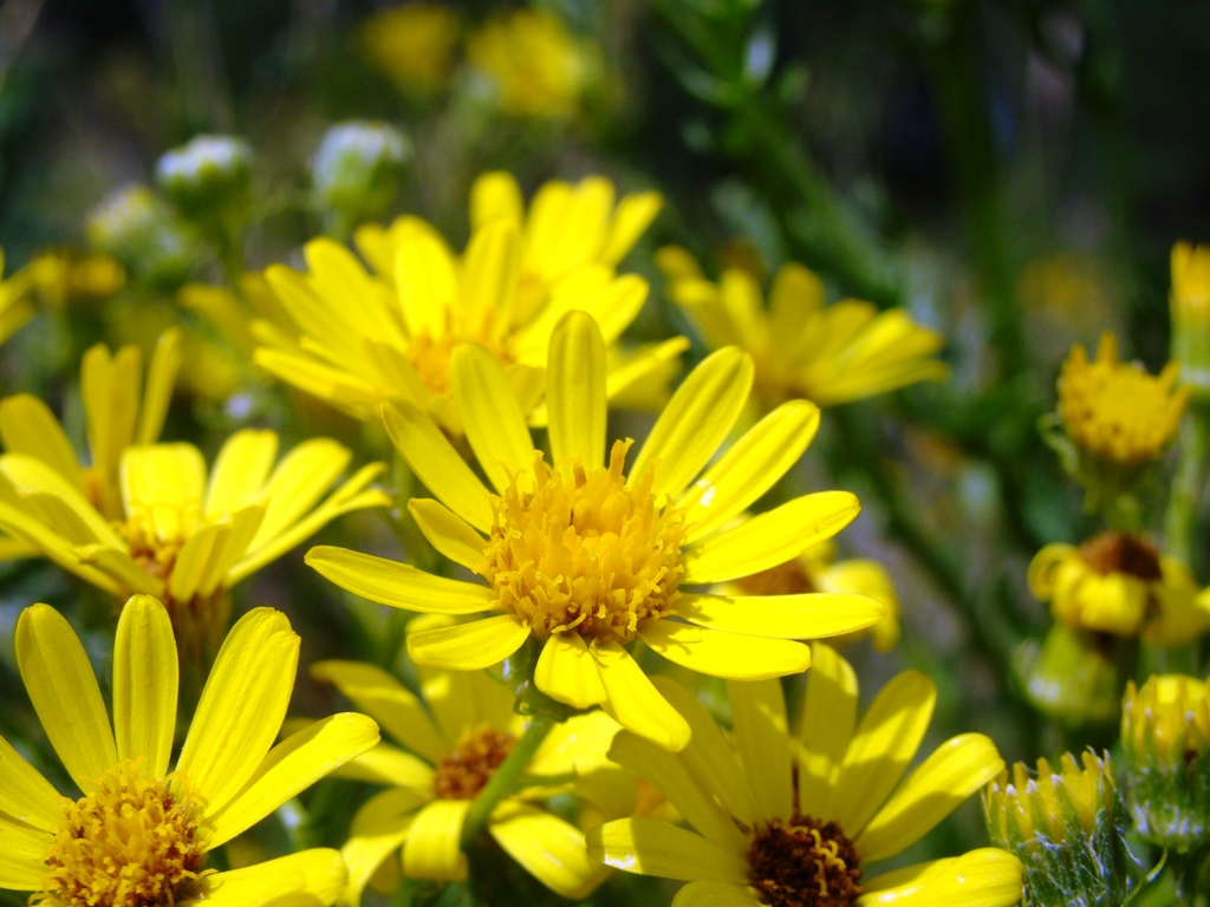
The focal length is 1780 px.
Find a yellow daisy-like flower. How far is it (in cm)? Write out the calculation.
Pixel: (606, 535)
Endpoints: (316, 549), (883, 607)
Span in pixels = √((883 − 316)² + (607 − 549)²) = 570 px
Real span ≈ 2.5 cm
Distance from the camera = focal length × real span ÷ span in pixels = 1780 × 2.5 ÷ 570 = 7.8 cm
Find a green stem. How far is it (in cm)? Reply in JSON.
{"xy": [506, 776], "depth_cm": 7.5}
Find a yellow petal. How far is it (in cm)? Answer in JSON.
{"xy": [784, 612], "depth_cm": 7.6}
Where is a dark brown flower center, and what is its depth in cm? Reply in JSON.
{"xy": [1121, 555], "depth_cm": 9.0}
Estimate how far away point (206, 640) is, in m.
0.08
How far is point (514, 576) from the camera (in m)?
0.08
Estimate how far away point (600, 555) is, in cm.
7.7
